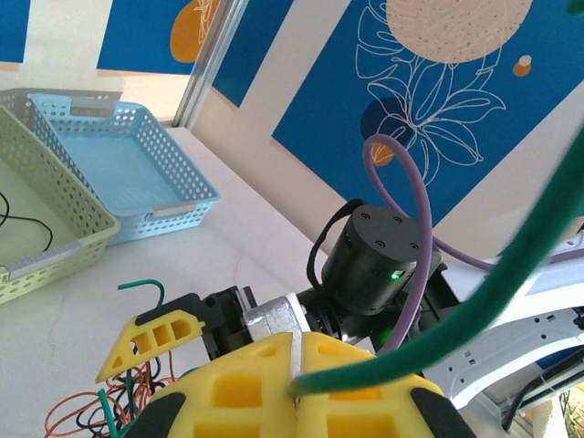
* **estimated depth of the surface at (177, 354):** 48 centimeters
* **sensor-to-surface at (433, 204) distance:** 73 centimeters
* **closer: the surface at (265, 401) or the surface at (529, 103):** the surface at (265, 401)
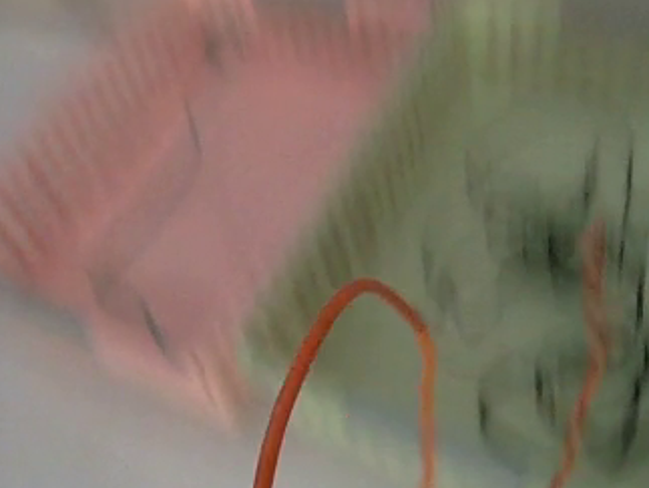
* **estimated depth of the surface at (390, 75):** 46 centimeters
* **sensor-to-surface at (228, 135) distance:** 57 centimeters
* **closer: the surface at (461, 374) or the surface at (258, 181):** the surface at (461, 374)
